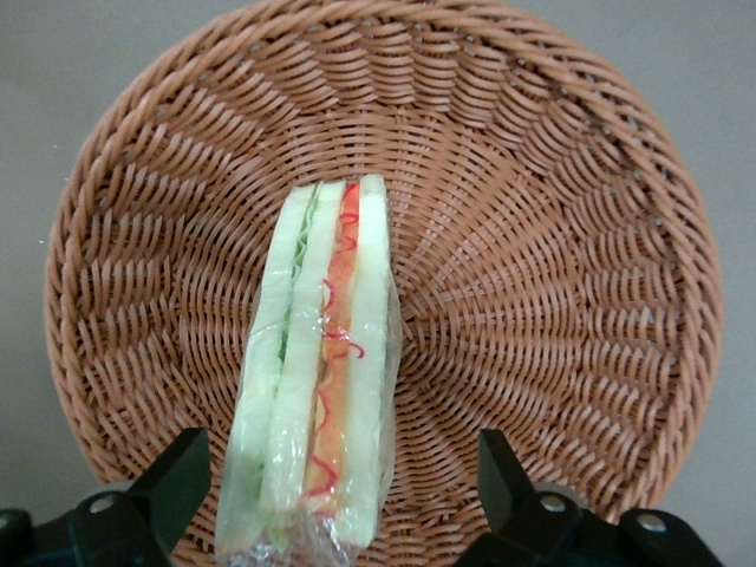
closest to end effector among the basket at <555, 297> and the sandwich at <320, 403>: The sandwich
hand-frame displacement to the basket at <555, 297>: 0.101 m right, 0.037 m up, 0.074 m forward
